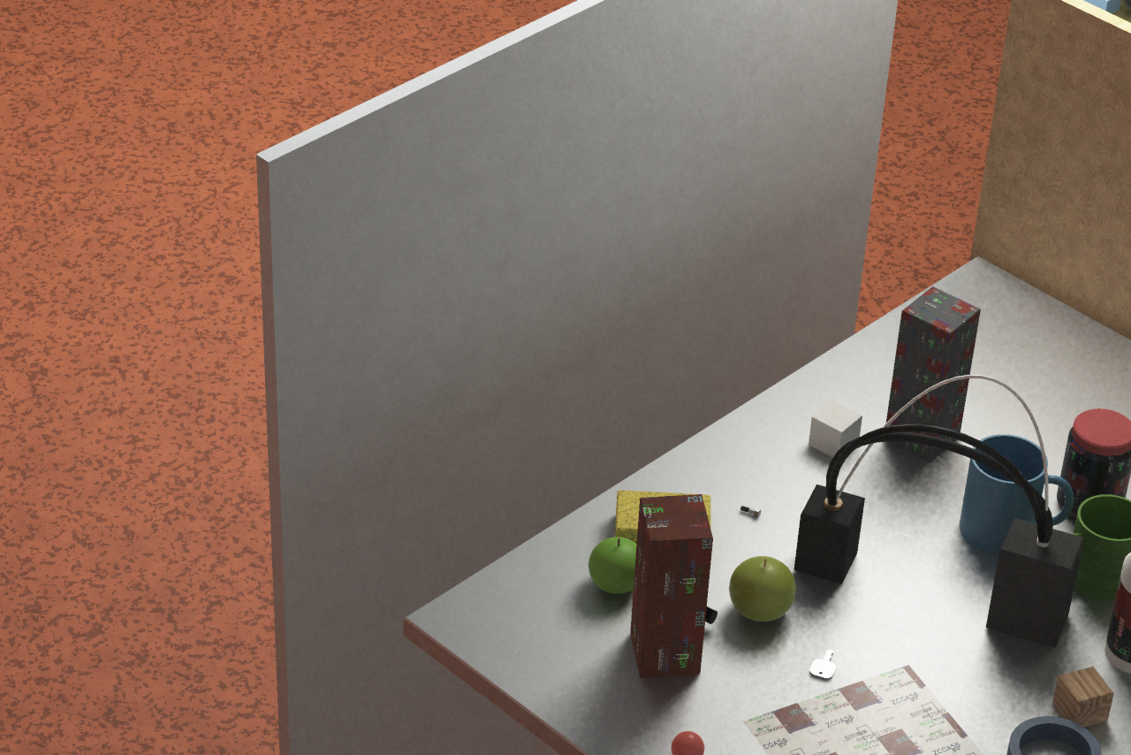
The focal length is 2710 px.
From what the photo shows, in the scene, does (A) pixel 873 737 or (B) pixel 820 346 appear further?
(B) pixel 820 346

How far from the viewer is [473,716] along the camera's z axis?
3.622 meters

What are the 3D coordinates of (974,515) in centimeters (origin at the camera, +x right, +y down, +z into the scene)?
(47.2, 16.0, 313.3)

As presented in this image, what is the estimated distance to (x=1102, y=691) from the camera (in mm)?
2912

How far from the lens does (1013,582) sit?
2.992 meters

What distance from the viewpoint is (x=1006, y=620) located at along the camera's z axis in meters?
3.027

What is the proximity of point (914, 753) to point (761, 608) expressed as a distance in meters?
0.240

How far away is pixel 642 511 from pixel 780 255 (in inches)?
33.19

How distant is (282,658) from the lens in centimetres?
325.5

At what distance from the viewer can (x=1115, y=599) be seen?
2.980 meters

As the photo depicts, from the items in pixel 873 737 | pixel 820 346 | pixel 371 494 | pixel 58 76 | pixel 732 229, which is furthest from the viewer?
pixel 58 76

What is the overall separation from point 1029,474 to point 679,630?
0.506m

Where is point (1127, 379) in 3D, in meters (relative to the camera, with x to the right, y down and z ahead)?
(0.707, 0.003, 3.415)

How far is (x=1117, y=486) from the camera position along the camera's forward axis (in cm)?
315.9

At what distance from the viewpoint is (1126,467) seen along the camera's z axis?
3.147 m

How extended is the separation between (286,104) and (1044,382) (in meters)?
2.180

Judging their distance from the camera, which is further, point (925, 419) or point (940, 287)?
point (940, 287)

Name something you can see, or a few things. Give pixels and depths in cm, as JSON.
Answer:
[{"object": "key", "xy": [823, 667], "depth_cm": 298.2}, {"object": "jar", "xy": [1096, 456], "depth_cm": 313.3}]
